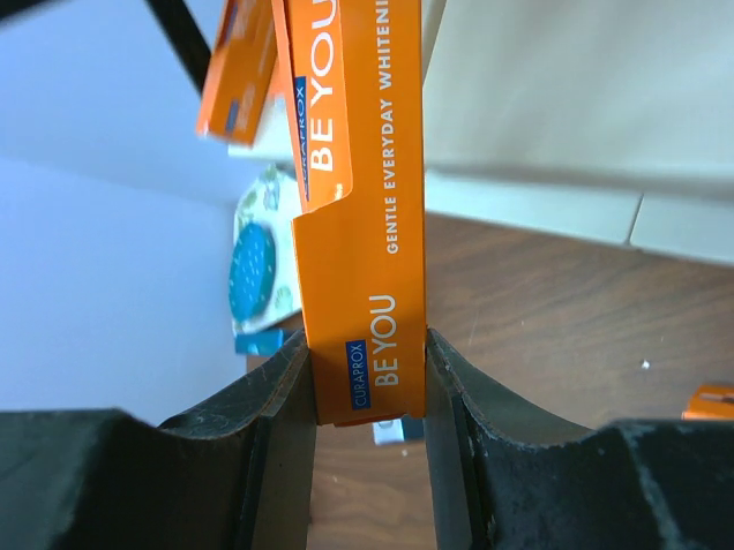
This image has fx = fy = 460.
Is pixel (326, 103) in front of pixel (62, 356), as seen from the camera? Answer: Yes
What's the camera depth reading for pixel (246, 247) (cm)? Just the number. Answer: 88
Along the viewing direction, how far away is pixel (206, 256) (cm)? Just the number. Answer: 96
